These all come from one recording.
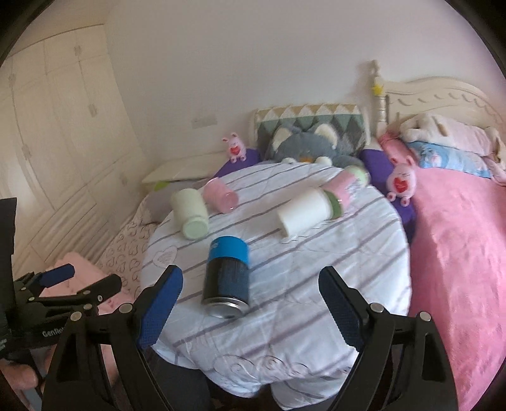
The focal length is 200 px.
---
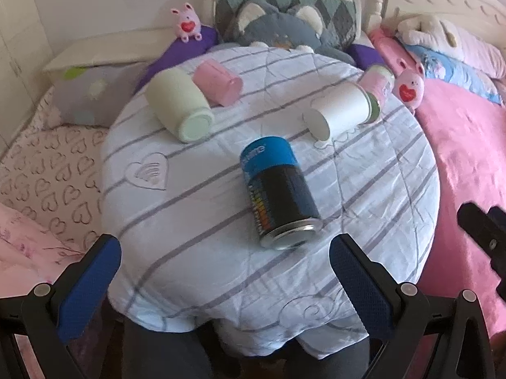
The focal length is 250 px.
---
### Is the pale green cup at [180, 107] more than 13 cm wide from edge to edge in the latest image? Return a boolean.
false

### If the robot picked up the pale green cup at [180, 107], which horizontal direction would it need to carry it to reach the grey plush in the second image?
right

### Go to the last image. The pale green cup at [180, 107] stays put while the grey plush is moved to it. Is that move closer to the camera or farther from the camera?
closer

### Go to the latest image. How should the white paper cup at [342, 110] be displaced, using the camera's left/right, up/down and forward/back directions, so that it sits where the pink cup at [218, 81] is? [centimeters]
left by 17.4 cm, up by 5.3 cm and forward by 5.9 cm

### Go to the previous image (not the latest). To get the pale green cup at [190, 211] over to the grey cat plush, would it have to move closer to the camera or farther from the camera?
farther

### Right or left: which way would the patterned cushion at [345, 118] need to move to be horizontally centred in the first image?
left

